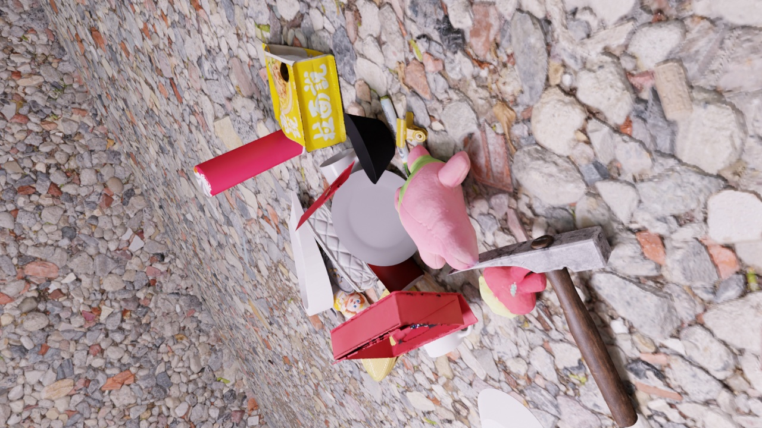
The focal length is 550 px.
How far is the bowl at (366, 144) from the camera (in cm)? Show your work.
Edges: (344, 114), (376, 183)
Physical size parallel to the image plane ≈ 12.4 cm
Size in pixels = √((376 − 344)² + (183 − 114)²) = 76 px
Depth = focal length × physical size / size in pixels = 550 × 12.4 / 76 = 89.7 cm
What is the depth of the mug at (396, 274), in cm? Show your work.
Edges: (367, 264), (424, 273)
Physical size parallel to the image plane ≈ 10.9 cm
Size in pixels = √((424 − 367)² + (273 − 264)²) = 58 px
Depth = focal length × physical size / size in pixels = 550 × 10.9 / 58 = 103.4 cm
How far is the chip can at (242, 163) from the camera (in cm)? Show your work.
Edges: (200, 184), (294, 141)
Physical size parallel to the image plane ≈ 21.0 cm
Size in pixels = √((294 − 200)² + (184 − 141)²) = 103 px
Depth = focal length × physical size / size in pixels = 550 × 21.0 / 103 = 112.1 cm
